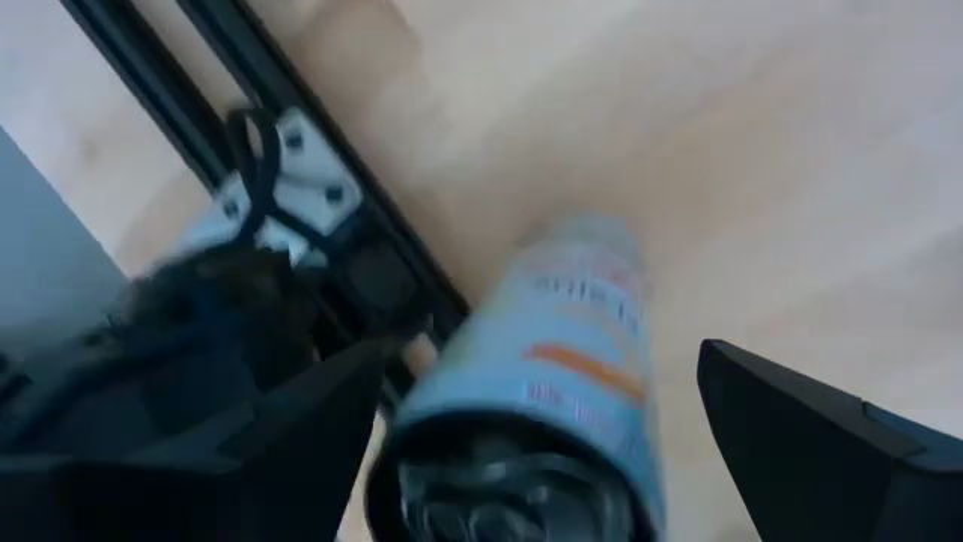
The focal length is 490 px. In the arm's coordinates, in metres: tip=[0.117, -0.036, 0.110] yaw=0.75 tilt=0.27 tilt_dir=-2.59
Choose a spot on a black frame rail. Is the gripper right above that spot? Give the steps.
Black frame rail: pixel (379, 256)
Spot straight below the gripper: (530, 361)
Gap right in the image ≈ -0.089 m
Gap up in the image ≈ -0.006 m (measured in the arm's xy plane; from this camera angle, the point appears above the landing spot)
Image right, in the arm's axes = (cos(yaw), sin(yaw)) = (cos(0.75), sin(0.75)) = (0.732, 0.682)
Image up, in the arm's axes = (-sin(yaw), cos(yaw)) = (-0.682, 0.732)
Move = gap right × image right + gap up × image up = -0.089 × (0.732, 0.682) + (-0.006) × (-0.682, 0.732) = (-0.061, -0.065) m
New position = tip + move = (0.117, -0.036) + (-0.061, -0.065) = (0.056, -0.101) m
Distance to move = √((-0.061)² + (-0.065)²) = 0.089 m
Lined up (within 0.02 m)? 0.089 ≥ 0.02, so no
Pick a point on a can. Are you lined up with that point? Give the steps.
Can: pixel (539, 378)
Spot straight below the gripper: (530, 361)
Gap right in the image ≈ 0.004 m
Gap up in the image ≈ 0.003 m
Image right, in the arm's axes = (cos(yaw), sin(yaw)) = (cos(0.75), sin(0.75)) = (0.732, 0.682)
Image up, in the arm's axes = (-sin(yaw), cos(yaw)) = (-0.682, 0.732)
Move = gap right × image right + gap up × image up = 0.004 × (0.732, 0.682) + 0.003 × (-0.682, 0.732) = (0.001, 0.005) m
New position = tip + move = (0.117, -0.036) + (0.001, 0.005) = (0.118, -0.031) m
Distance to move = √(0.001² + 0.005²) = 0.005 m
Lined up (within 0.02 m)? 0.005 < 0.02, so yes
